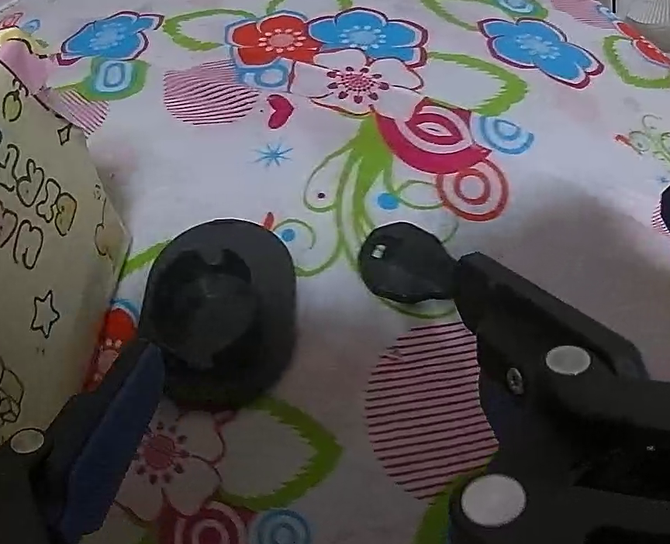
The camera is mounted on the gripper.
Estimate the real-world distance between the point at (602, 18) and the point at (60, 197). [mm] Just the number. 381
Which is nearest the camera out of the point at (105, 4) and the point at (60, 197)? point at (60, 197)
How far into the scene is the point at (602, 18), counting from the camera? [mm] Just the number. 292
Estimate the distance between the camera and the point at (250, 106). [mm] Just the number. 219
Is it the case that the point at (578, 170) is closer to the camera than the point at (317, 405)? no
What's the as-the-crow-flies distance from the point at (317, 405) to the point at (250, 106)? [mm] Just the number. 148
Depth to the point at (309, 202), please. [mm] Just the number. 186
